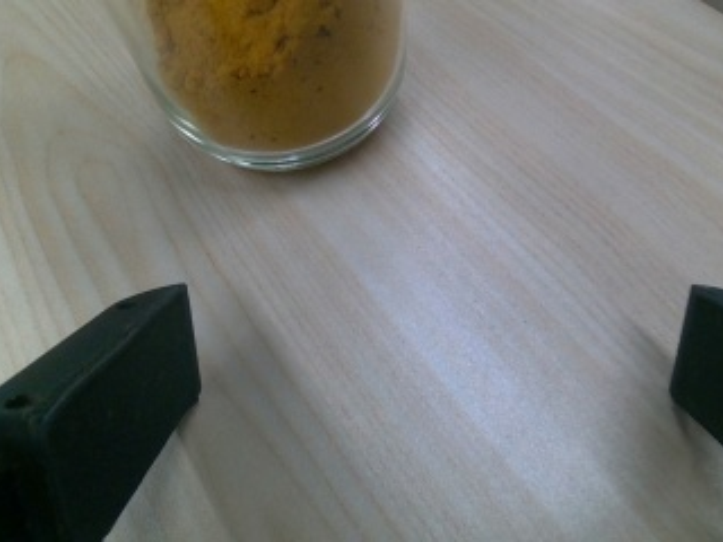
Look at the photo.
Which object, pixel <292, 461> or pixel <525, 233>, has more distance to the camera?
The more distant is pixel <525, 233>.
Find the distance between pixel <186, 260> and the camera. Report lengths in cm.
I'd estimate 14.4 centimetres.
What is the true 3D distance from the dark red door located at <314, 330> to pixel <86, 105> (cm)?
I can't tell, because I don't see any dark red door.
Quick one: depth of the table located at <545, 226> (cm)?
Its depth is about 14.1 centimetres.
